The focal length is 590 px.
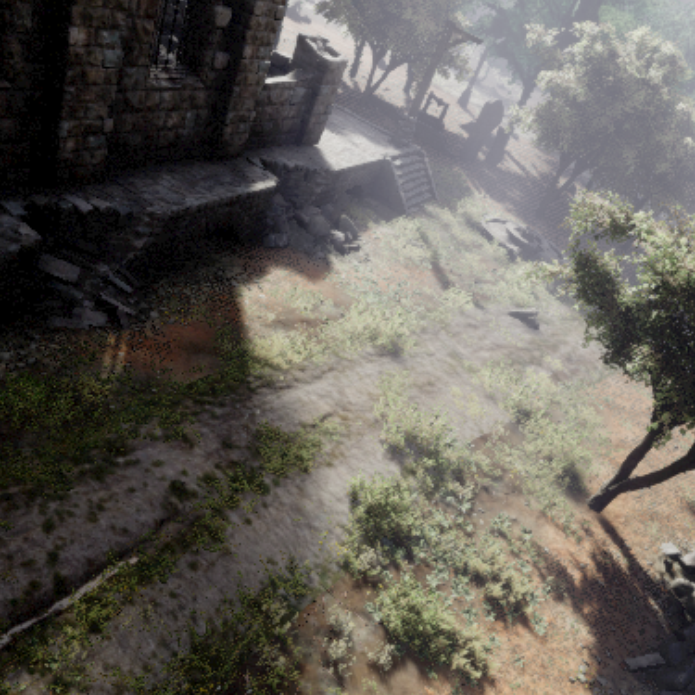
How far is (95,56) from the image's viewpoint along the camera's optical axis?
35.7ft

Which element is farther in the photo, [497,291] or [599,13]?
[599,13]

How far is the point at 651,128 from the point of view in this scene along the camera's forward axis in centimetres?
2748

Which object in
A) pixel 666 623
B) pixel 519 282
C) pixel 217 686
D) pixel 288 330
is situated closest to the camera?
pixel 217 686

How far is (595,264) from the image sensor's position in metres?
11.3

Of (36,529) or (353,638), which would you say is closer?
(36,529)

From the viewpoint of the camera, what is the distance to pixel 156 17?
12088mm

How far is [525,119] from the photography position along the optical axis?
27.5 m

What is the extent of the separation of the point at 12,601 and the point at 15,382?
363cm

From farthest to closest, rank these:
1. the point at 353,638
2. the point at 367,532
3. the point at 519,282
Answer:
the point at 519,282, the point at 367,532, the point at 353,638

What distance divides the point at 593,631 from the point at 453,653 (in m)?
3.04

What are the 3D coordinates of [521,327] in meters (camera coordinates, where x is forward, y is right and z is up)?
(19.27, 5.48, 0.63)

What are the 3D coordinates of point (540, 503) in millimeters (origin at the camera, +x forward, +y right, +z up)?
(12263, 3887, -3182)

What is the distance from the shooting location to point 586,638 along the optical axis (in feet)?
32.1

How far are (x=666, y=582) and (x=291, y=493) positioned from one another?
778cm

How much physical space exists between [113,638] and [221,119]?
1295cm

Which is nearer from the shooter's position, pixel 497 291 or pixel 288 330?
pixel 288 330

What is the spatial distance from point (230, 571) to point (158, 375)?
4.19 meters

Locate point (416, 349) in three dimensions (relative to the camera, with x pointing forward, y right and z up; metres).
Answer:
(15.32, 1.71, -0.06)

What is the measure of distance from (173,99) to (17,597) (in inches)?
447

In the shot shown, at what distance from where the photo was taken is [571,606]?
10234 millimetres

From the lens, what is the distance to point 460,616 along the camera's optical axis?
9.07 metres

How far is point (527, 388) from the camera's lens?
15000 mm
